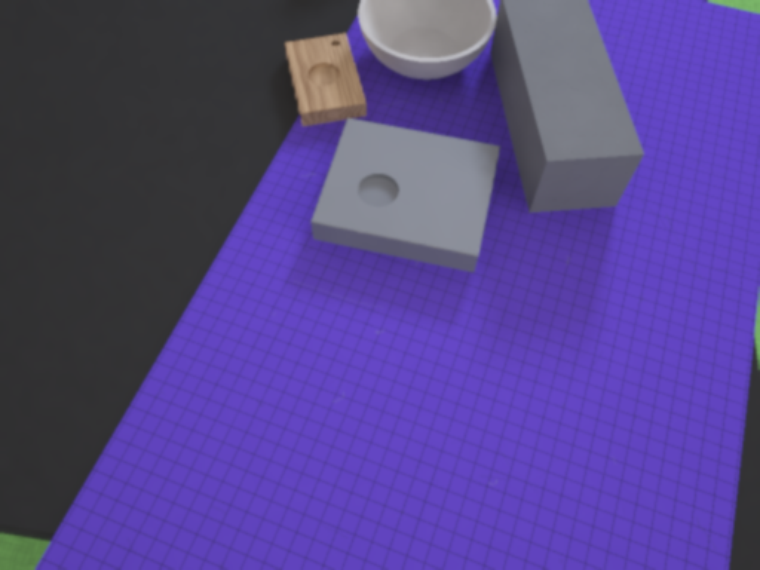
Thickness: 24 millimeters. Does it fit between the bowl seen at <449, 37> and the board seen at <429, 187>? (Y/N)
Y.
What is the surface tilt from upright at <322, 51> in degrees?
90°.
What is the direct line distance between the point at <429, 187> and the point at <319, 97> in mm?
97 millimeters.
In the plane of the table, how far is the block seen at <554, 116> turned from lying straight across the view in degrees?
85°.
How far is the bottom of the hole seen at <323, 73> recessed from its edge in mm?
4 millimeters.
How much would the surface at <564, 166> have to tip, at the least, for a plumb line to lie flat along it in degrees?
2°.
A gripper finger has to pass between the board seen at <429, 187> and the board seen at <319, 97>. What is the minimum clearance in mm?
14 millimeters.
